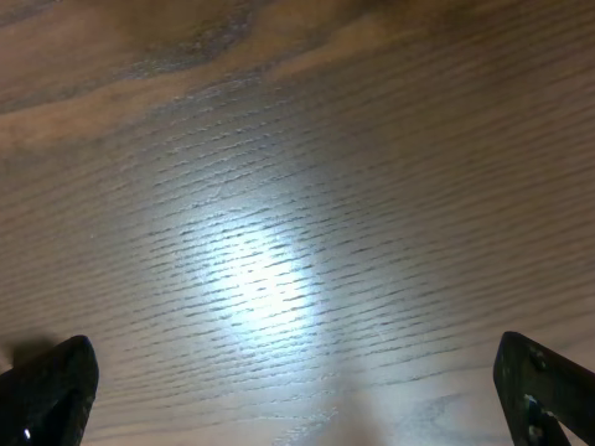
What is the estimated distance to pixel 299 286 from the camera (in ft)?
0.613

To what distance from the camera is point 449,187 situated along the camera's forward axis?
16.7cm

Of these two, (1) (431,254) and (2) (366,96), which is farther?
(1) (431,254)

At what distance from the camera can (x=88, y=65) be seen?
14.7 centimetres

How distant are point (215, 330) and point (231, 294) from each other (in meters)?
0.023

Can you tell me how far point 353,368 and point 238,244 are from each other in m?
0.090

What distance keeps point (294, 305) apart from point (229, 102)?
0.097 metres

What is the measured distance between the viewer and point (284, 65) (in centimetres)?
14.8

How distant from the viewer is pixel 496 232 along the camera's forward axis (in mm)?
176

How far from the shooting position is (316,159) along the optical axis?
16.2 centimetres

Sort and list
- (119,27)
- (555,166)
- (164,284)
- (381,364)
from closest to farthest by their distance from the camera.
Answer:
(119,27)
(555,166)
(164,284)
(381,364)

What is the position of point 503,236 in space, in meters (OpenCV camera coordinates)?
(0.090, 0.006, 0.177)

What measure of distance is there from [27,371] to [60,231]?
0.119m

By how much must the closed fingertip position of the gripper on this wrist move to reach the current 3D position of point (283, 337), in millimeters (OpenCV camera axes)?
(-5, 22, 104)

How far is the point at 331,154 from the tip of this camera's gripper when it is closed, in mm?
92

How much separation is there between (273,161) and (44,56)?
0.308ft

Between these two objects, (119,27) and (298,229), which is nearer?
(119,27)

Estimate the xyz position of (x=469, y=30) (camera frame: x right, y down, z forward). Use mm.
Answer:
(61, -69, 143)

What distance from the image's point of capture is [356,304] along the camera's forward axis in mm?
191

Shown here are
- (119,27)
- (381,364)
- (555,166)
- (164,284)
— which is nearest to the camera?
(119,27)

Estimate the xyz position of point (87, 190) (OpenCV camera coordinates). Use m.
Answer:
(-0.089, -0.014, 0.167)

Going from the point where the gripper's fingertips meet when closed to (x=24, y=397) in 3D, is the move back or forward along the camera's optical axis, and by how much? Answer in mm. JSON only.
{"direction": "back", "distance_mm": 25}

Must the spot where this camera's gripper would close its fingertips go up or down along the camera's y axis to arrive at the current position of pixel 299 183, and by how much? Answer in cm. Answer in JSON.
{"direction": "up", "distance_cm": 5.1}

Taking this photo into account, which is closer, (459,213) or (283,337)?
(459,213)

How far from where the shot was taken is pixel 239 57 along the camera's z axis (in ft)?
0.480

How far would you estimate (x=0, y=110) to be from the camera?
0.154 metres

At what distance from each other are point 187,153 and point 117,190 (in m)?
0.036
